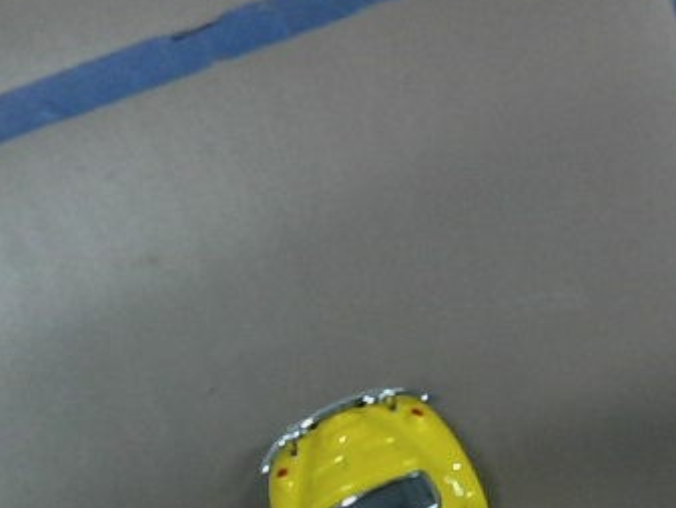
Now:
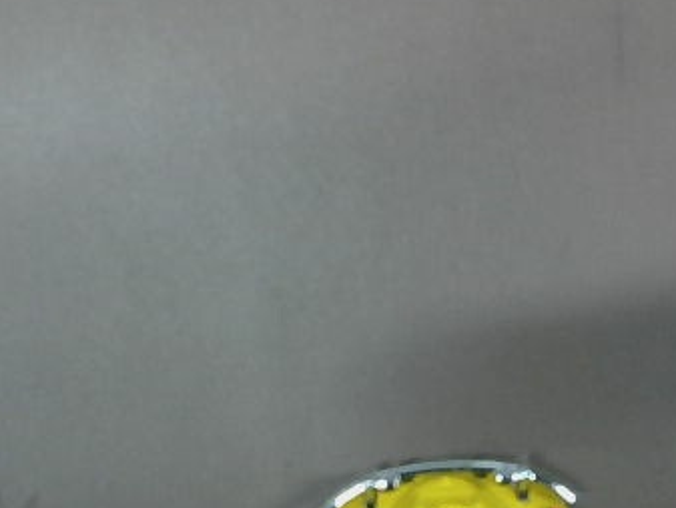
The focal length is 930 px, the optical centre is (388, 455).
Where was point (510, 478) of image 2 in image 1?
moved
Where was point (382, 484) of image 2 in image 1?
moved
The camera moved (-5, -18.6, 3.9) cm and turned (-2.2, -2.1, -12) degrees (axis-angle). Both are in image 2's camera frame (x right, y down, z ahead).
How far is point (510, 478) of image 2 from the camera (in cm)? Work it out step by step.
Same point in image 1: it moved, so can't triangulate
Depth ≈ 15.2 cm
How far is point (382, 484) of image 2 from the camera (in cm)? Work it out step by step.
Same point in image 1: it moved, so can't triangulate
Depth ≈ 15.3 cm
